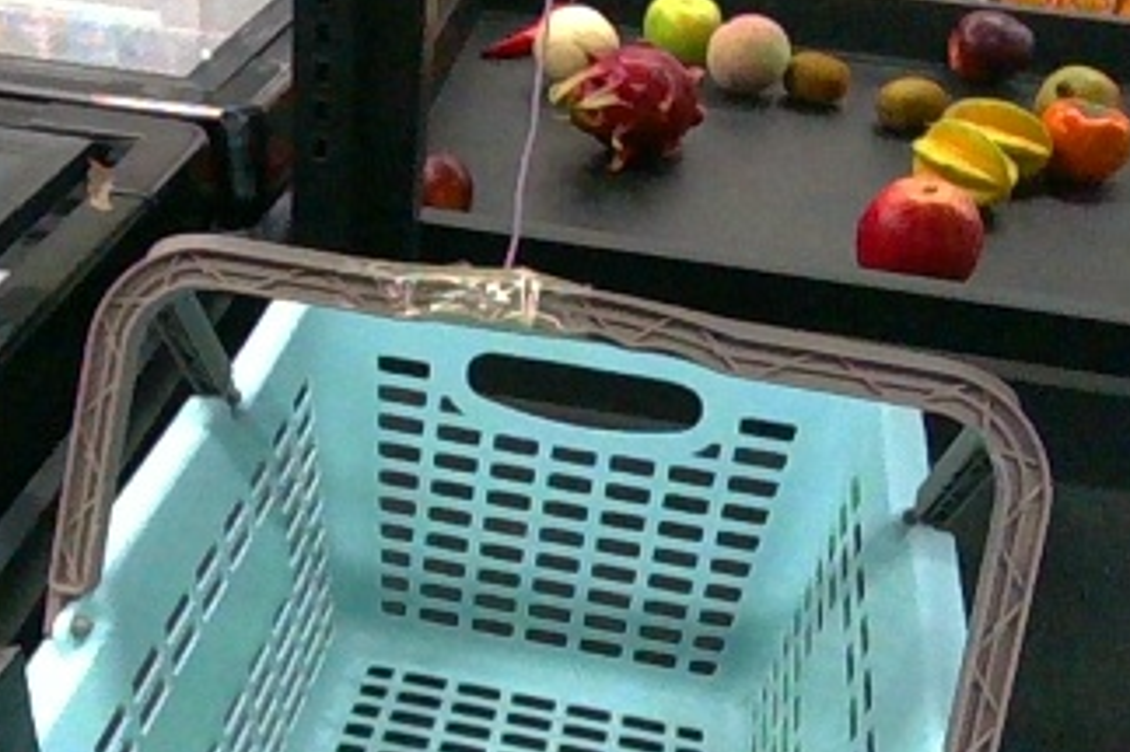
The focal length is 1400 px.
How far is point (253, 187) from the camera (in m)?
0.95
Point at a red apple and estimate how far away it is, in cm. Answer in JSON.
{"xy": [921, 225], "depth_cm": 109.2}
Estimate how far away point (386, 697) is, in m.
0.69
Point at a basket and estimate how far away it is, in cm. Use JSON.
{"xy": [516, 697], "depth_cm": 69.9}
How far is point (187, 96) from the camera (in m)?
0.93
